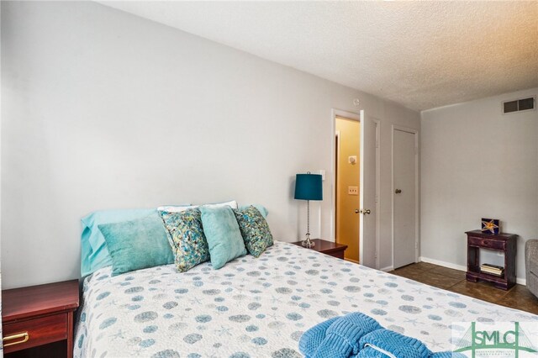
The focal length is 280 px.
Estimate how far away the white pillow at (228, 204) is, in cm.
241.9
